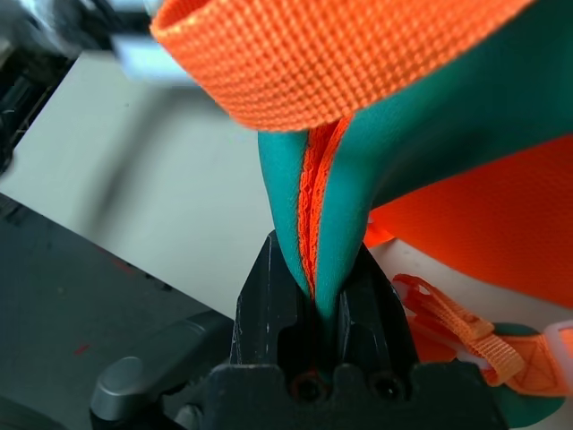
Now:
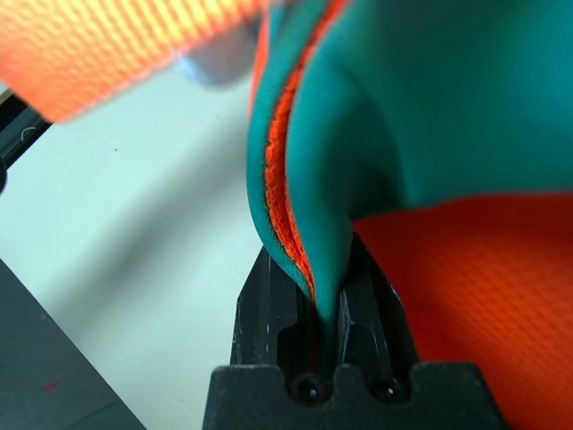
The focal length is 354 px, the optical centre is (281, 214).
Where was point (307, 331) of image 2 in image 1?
on the gripper
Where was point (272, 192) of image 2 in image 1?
moved
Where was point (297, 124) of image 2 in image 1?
moved
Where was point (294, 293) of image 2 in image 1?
on the gripper
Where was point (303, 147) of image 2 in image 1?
moved
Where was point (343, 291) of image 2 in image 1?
on the gripper
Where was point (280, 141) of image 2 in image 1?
moved
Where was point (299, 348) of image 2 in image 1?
on the gripper
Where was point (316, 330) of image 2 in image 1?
on the gripper
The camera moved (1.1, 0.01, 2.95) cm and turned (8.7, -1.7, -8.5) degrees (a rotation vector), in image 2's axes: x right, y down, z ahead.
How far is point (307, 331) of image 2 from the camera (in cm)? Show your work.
In image 1: it moves with the camera, so can't triangulate
Depth ≈ 8.6 cm
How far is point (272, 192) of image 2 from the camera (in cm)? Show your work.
In image 1: it moved, so can't triangulate
Depth ≈ 8.4 cm
